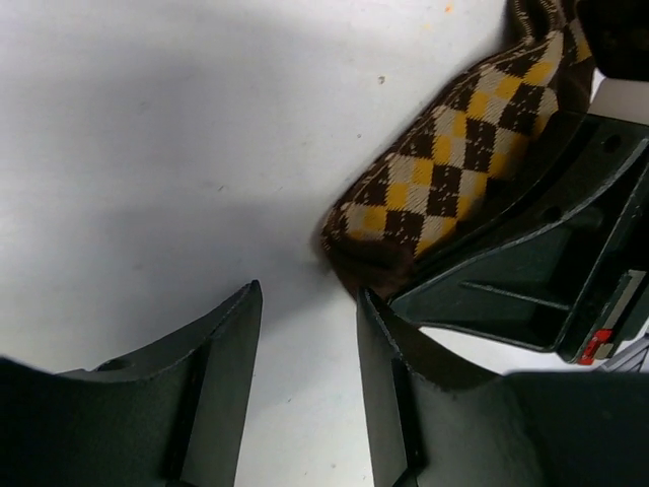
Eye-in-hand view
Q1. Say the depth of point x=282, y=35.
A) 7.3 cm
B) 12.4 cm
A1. B

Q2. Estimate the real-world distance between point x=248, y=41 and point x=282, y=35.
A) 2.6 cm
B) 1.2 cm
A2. B

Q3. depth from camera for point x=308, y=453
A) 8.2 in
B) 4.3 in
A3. A

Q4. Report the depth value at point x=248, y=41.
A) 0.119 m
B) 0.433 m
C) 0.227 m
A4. A

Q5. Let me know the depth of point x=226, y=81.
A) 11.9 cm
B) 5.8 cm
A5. A

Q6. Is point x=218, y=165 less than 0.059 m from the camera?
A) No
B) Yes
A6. A

